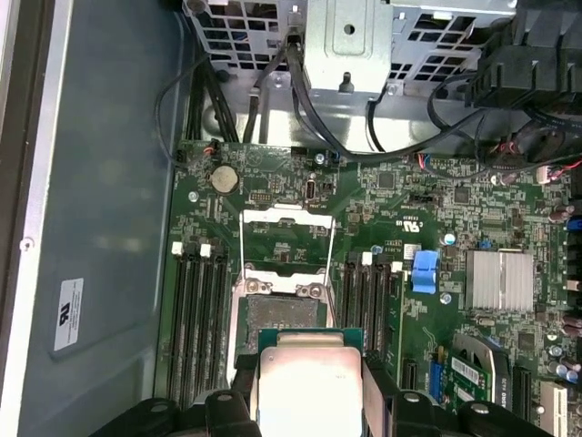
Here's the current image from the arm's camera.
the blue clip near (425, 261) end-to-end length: 3.0 centimeters
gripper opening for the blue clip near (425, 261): 1.7 centimeters
